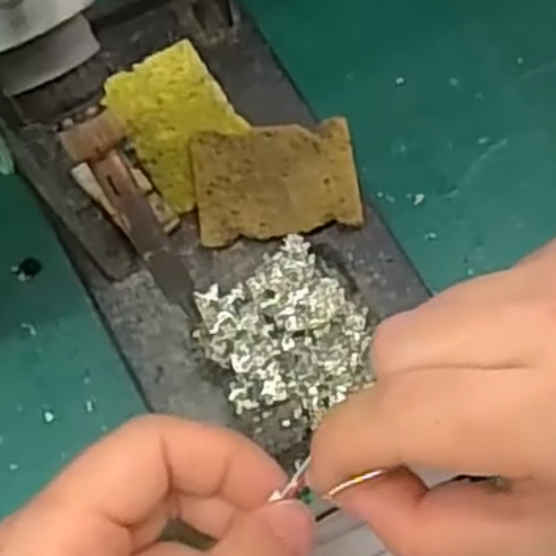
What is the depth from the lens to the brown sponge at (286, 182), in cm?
30.1
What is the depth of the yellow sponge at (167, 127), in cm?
31.0
